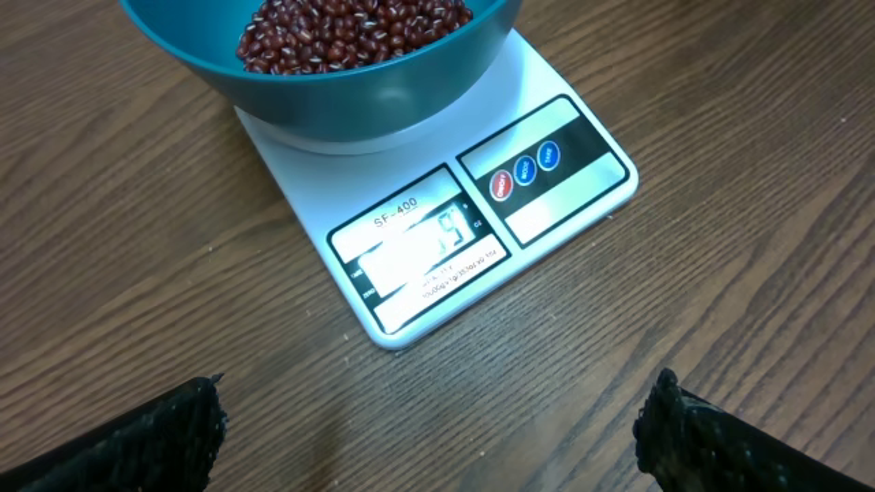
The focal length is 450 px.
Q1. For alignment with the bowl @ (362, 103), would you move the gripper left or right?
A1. left

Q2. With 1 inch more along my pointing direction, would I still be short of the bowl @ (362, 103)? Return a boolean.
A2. True

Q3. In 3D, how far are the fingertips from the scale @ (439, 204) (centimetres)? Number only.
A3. 12.7

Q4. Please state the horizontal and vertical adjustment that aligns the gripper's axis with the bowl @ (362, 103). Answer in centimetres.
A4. left: 2.5, then up: 5.0

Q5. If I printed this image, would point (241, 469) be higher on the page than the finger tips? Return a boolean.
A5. False

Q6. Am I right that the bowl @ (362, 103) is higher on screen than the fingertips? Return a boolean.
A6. True

